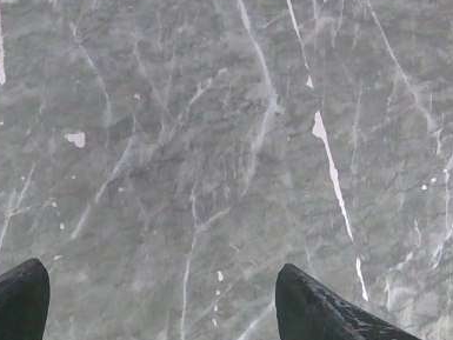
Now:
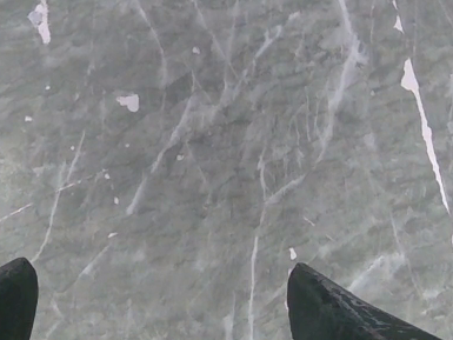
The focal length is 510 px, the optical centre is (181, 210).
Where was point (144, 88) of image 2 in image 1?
[90, 127]
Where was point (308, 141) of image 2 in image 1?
[234, 178]
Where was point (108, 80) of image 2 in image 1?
[58, 119]
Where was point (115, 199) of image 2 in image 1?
[61, 225]
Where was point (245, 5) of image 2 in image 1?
[180, 60]
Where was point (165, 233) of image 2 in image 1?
[106, 256]
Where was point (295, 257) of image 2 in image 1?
[223, 279]
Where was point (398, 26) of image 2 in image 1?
[309, 84]
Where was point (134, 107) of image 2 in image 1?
[81, 143]
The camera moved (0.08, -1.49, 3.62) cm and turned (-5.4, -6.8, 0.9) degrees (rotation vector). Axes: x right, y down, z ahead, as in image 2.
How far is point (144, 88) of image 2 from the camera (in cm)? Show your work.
In image 1: (90, 127)
Lens distortion: small
Corrected for the turn = (90, 127) rotated by (5.4, 6.8, -0.9) degrees = (149, 79)
Shift in y = 79 - 88 = -9 px, too small to triangulate
Depth ≈ 31.7 cm
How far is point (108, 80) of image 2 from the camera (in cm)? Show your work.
In image 1: (58, 119)
Lens distortion: small
Corrected for the turn = (58, 119) rotated by (5.4, 6.8, -0.9) degrees = (117, 72)
Shift in x = 117 - 108 = 9 px, too small to triangulate
Depth ≈ 31.7 cm
